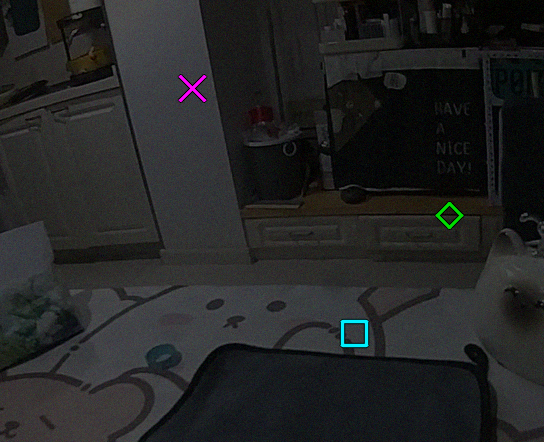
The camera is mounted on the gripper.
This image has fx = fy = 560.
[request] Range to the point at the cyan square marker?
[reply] 0.61 meters
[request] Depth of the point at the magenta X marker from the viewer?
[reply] 2.25 meters
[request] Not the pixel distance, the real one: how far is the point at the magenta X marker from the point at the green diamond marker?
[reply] 1.14 meters
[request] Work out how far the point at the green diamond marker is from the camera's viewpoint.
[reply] 2.10 meters
